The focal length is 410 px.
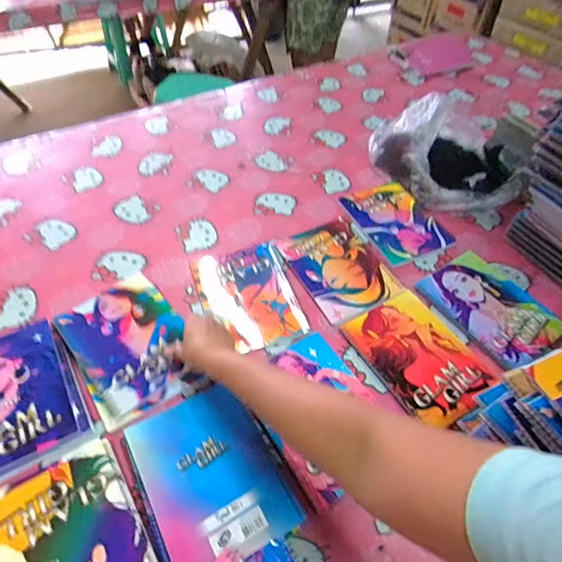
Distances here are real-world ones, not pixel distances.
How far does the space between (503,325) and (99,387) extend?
1.996 ft

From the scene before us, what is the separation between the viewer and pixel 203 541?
44.3cm

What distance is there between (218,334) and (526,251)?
0.57 m

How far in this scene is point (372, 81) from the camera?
1182 millimetres

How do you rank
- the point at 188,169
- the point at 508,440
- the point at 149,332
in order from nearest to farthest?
the point at 508,440 → the point at 149,332 → the point at 188,169

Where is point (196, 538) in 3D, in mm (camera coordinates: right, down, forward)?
(-93, 283, 444)

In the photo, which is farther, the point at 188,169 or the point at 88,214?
the point at 188,169

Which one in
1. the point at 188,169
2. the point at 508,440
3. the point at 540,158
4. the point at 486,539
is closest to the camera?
the point at 486,539

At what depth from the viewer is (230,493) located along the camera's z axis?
0.47 m

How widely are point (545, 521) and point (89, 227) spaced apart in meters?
0.77

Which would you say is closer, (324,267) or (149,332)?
(149,332)

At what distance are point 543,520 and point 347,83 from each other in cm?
117.6

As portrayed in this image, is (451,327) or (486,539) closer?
(486,539)

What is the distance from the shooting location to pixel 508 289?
68.4cm

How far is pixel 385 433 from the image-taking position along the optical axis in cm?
32.7

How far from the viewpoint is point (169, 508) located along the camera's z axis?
0.46 metres

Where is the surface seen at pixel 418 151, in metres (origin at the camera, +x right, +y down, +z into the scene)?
(0.266, -0.250, 0.791)

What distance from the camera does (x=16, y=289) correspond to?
65.7 cm

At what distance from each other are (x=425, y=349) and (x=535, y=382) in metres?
0.20

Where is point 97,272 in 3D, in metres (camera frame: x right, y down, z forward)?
(-0.312, -0.014, 0.690)

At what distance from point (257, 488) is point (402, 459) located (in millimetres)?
233

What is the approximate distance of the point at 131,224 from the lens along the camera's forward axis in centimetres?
77.3

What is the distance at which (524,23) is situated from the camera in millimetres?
2159
